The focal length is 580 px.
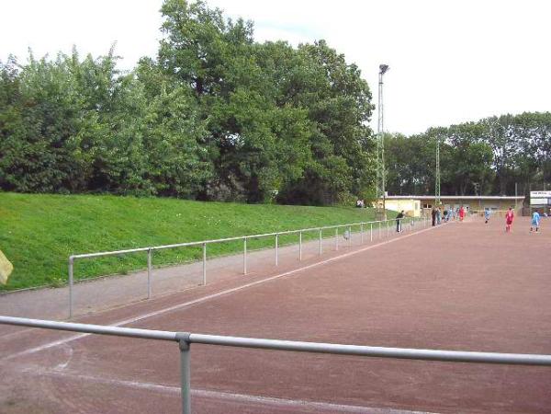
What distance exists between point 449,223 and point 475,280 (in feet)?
142

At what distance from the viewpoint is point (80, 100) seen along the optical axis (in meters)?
24.5

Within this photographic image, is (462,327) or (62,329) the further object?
(462,327)

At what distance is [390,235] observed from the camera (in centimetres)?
3209

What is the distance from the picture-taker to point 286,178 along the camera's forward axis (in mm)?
41125

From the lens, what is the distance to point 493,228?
43.2m

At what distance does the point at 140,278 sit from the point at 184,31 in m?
27.7

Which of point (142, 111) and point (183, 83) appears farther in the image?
point (183, 83)

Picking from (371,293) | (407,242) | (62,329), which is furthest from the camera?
(407,242)

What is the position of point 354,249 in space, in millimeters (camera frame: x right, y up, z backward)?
(3111, -1673, -22781)

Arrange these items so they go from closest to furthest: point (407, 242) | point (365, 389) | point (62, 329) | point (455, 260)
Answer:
1. point (62, 329)
2. point (365, 389)
3. point (455, 260)
4. point (407, 242)

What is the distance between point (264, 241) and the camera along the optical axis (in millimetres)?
22672

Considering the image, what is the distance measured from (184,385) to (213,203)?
92.9 ft

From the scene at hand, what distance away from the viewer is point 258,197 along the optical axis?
4081 cm

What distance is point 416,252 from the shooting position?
70.4 feet

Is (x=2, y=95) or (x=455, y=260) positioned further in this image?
(x=2, y=95)

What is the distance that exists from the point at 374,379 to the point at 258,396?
116cm

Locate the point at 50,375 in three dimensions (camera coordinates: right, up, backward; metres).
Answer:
(-2.02, -1.52, -5.24)

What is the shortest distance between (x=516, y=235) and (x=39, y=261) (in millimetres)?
29009

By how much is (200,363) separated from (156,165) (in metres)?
25.3

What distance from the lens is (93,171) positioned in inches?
1013

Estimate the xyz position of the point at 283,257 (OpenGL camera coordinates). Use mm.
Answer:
(254, -1630, -18938)

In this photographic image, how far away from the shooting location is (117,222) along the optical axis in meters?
19.4
